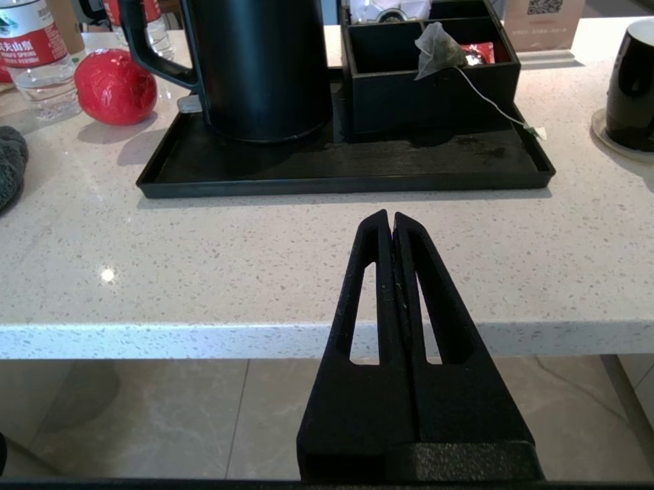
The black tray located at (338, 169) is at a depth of 0.402 meters.
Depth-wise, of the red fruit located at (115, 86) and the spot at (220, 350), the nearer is the spot at (220, 350).
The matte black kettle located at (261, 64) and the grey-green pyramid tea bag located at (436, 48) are 0.160 meters apart.
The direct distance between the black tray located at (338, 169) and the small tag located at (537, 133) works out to 0.184 meters.
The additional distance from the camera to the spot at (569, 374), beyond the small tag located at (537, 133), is 0.758 meters.
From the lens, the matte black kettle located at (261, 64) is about 0.399 meters away.
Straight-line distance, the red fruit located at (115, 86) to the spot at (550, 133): 0.438 meters.
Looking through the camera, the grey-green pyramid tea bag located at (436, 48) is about 0.397 meters away.
